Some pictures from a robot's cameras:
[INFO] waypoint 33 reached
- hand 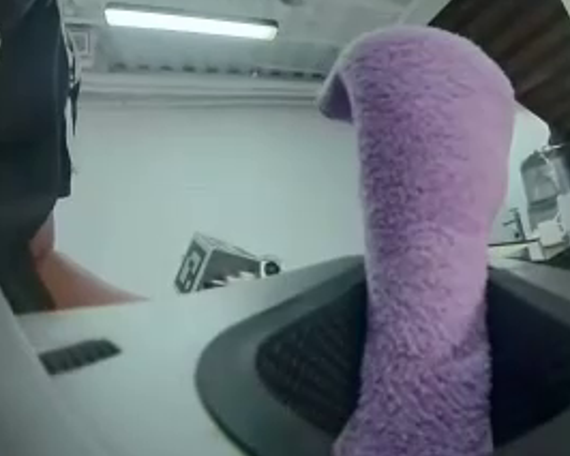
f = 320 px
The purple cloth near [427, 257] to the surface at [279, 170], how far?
312 cm
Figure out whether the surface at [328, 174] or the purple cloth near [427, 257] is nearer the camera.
the purple cloth near [427, 257]
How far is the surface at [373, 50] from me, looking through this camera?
8 cm
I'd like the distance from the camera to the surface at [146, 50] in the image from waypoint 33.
263 cm
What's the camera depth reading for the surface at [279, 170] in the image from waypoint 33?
315 cm
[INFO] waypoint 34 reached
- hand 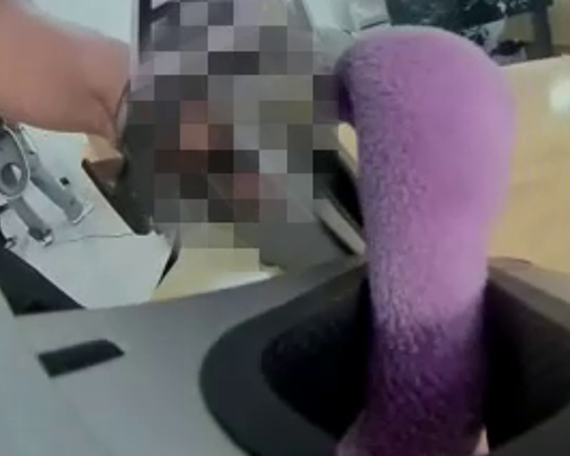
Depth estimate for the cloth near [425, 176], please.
8 cm
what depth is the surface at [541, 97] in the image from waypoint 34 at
22 cm
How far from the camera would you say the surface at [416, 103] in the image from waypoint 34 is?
8 cm
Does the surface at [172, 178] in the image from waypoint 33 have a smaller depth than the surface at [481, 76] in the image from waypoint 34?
no
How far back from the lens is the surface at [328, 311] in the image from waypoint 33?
9 cm
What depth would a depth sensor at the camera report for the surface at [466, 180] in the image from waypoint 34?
8 cm
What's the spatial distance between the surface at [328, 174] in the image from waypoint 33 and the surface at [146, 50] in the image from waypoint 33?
195 cm
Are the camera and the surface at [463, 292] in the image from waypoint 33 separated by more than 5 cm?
yes
